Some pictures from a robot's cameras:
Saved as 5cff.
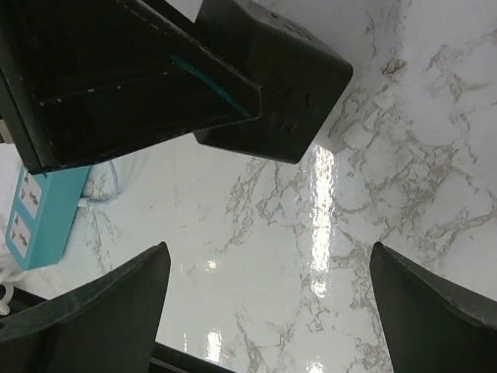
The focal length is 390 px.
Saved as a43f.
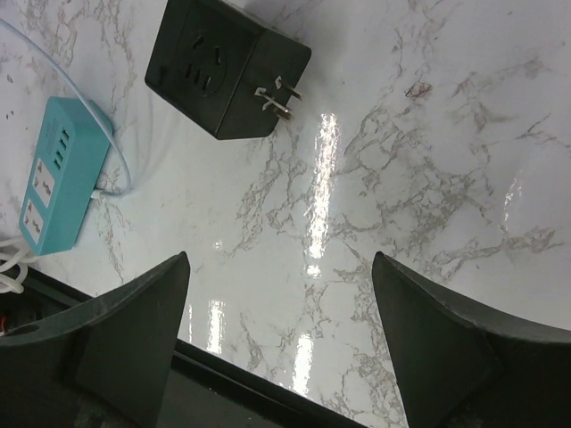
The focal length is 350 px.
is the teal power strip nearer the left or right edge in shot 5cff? left
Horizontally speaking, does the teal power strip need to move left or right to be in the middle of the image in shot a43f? right
